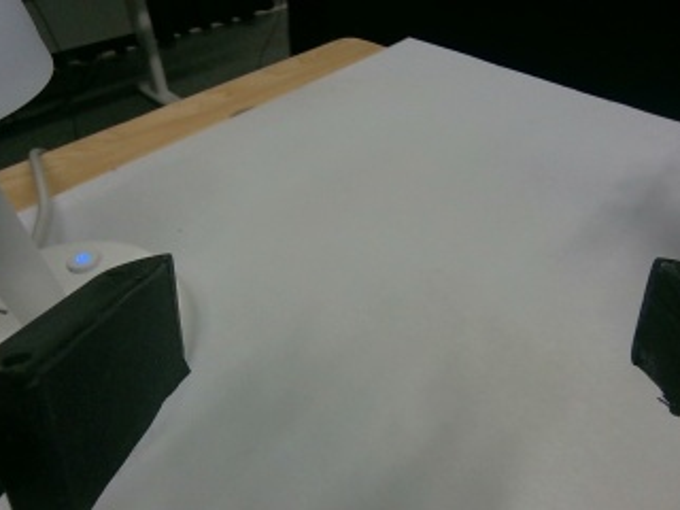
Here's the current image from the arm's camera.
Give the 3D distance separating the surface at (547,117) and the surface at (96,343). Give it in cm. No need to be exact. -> Approximately 46 cm.
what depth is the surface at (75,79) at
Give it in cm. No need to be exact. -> It's about 188 cm away.
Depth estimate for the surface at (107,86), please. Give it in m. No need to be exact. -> The camera is 1.85 m from the surface at (107,86).
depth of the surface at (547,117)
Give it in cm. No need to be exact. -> 44 cm or so.
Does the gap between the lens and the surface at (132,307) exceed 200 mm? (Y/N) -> N.
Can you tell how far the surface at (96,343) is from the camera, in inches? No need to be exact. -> It's 3 in away.
